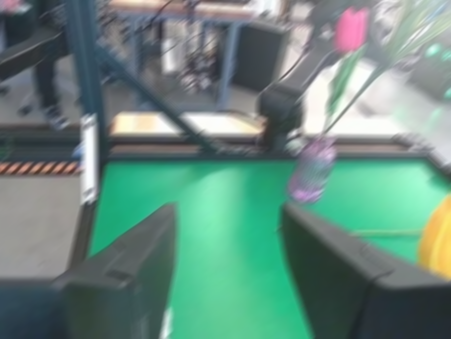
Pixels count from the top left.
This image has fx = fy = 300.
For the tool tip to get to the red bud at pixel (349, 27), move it 0.191 metres to the right, 0.089 metres up and 0.345 metres forward.
